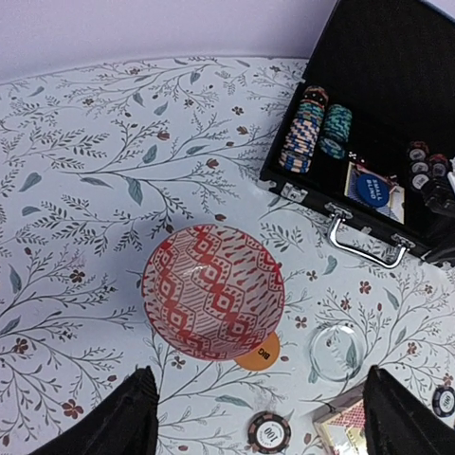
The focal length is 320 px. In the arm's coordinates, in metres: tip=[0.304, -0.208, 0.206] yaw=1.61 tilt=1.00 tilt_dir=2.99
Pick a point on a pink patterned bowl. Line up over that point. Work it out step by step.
Pink patterned bowl: at (212, 283)
Going straight down, the gripper lands at: (198, 389)
Error right in the image ~ 0.008 m
Error up in the image ~ 0.100 m
Image right, in the arm's axes = (cos(yaw), sin(yaw)) = (cos(1.61), sin(1.61)) = (-0.039, 0.999)
Image up, in the arm's axes = (-sin(yaw), cos(yaw)) = (-0.999, -0.039)
Move = error right * image right + error up * image up = 0.008 * (-0.039, 0.999) + 0.100 * (-0.999, -0.039) = (-0.100, 0.004) m
Goal = tip + move = (0.304, -0.208) + (-0.100, 0.004) = (0.204, -0.204) m
Length of the move = sqrt((-0.100)**2 + 0.004**2) = 0.100 m
Lined up before moving (within 0.02 m)? 0.100 >= 0.02, so no
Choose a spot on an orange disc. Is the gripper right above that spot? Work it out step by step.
Orange disc: at (259, 359)
Going straight down, the gripper lands at: (198, 389)
Error right in the image ~ 0.055 m
Error up in the image ~ 0.030 m
Image right, in the arm's axes = (cos(yaw), sin(yaw)) = (cos(1.61), sin(1.61)) = (-0.039, 0.999)
Image up, in the arm's axes = (-sin(yaw), cos(yaw)) = (-0.999, -0.039)
Move = error right * image right + error up * image up = 0.055 * (-0.039, 0.999) + 0.030 * (-0.999, -0.039) = (-0.032, 0.054) m
Goal = tip + move = (0.304, -0.208) + (-0.032, 0.054) = (0.272, -0.154) m
Length of the move = sqrt((-0.032)**2 + 0.054**2) = 0.063 m
Lined up (within 0.02 m)? 0.063 >= 0.02, so no
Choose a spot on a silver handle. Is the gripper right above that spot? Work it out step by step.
Silver handle: at (336, 220)
Going straight down, the gripper lands at: (198, 389)
Error right in the image ~ 0.151 m
Error up in the image ~ 0.191 m
Image right, in the arm's axes = (cos(yaw), sin(yaw)) = (cos(1.61), sin(1.61)) = (-0.039, 0.999)
Image up, in the arm's axes = (-sin(yaw), cos(yaw)) = (-0.999, -0.039)
Move = error right * image right + error up * image up = 0.151 * (-0.039, 0.999) + 0.191 * (-0.999, -0.039) = (-0.197, 0.143) m
Goal = tip + move = (0.304, -0.208) + (-0.197, 0.143) = (0.107, -0.065) m
Length of the move = sqrt((-0.197)**2 + 0.143**2) = 0.243 m
Lined up (within 0.02 m)? 0.243 >= 0.02, so no
